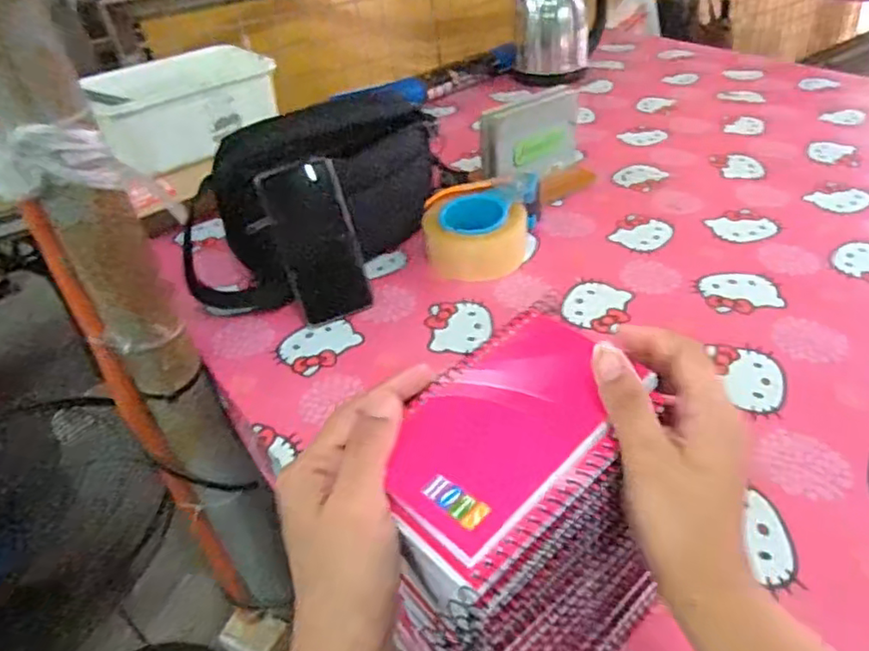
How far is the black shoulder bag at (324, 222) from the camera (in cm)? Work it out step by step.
Endpoints: (185, 225), (419, 223)
True size ~ 26.4 cm
Size in the image = sqrt((419 - 185)**2 + (225 - 223)**2) = 234 px
Focal length ~ 620 px
Depth = focal length * true size / size in the image = 620 * 26.4 / 234 = 69.9 cm
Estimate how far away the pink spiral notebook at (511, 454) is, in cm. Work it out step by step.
Endpoints: (402, 525), (594, 341)
True size ~ 12.8 cm
Size in the image = sqrt((594 - 402)**2 + (525 - 341)**2) = 266 px
Depth = focal length * true size / size in the image = 620 * 12.8 / 266 = 29.8 cm
